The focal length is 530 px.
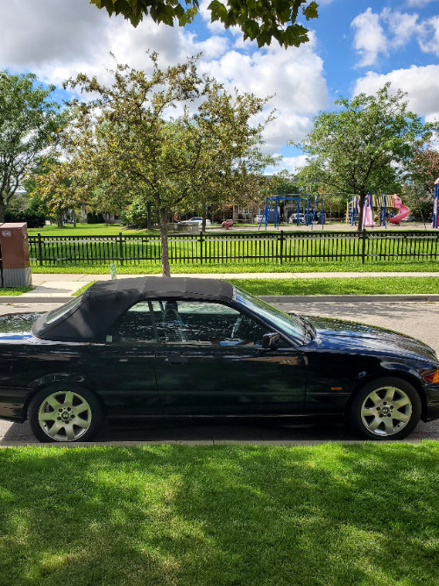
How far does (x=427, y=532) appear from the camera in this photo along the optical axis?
3019mm

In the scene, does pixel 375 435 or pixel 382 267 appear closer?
pixel 375 435

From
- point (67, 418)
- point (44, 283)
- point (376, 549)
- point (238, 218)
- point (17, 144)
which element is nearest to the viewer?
point (376, 549)

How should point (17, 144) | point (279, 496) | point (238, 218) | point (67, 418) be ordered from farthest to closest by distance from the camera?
point (238, 218)
point (17, 144)
point (67, 418)
point (279, 496)

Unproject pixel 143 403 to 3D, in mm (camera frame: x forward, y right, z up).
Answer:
(4575, -670, -966)

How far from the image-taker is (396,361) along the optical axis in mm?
4708

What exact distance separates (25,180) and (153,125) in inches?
534

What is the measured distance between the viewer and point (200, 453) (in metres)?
4.09

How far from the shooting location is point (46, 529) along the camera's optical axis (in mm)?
2983

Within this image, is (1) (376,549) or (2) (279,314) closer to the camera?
(1) (376,549)

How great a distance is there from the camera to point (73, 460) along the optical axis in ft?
12.9

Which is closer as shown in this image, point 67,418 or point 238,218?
point 67,418

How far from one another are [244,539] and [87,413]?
2.14 meters

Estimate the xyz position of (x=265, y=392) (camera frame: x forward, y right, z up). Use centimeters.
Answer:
(459, 41, -87)

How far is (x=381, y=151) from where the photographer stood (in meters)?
23.8

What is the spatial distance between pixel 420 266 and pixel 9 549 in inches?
644

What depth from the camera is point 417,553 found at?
284 cm

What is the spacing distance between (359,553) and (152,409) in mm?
2277

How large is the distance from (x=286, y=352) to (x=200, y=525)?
192 centimetres

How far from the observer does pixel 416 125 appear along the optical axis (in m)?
25.4

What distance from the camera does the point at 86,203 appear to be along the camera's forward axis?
12.6m

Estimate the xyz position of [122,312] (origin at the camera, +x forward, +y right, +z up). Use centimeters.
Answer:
(470, -87, -18)

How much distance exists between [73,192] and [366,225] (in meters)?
47.2
